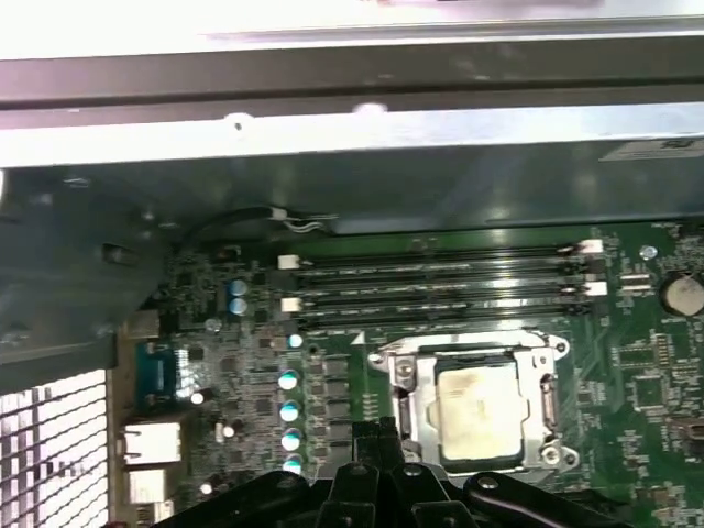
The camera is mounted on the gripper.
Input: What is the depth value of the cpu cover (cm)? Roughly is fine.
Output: approx. 22 centimeters
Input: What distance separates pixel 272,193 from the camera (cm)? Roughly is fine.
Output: approx. 16 centimeters
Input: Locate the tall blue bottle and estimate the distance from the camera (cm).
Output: not in this picture
